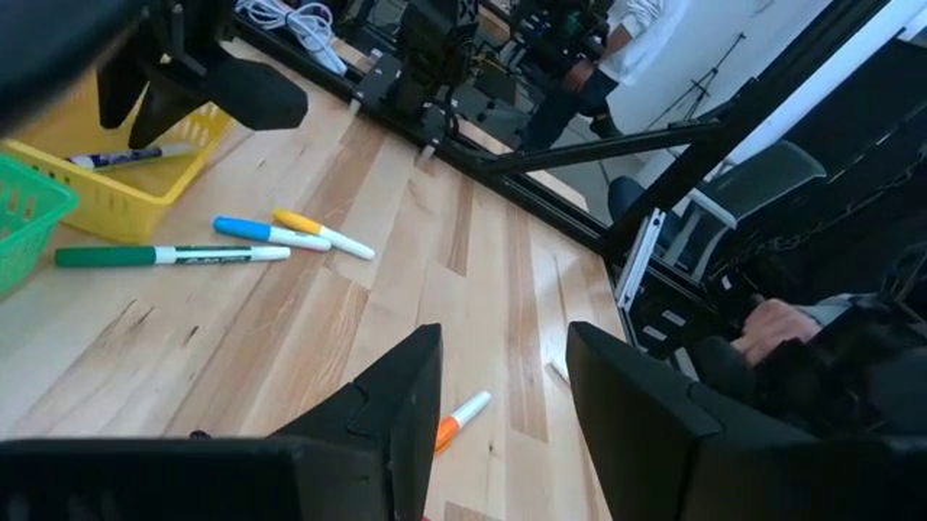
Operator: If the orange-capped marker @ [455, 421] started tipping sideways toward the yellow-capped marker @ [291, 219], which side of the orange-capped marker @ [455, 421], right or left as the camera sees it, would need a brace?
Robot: left
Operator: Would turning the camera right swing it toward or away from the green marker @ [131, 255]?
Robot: away from
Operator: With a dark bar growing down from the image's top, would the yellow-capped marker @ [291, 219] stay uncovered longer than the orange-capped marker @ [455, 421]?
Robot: no
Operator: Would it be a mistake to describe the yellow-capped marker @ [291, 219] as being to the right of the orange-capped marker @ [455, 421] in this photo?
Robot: yes
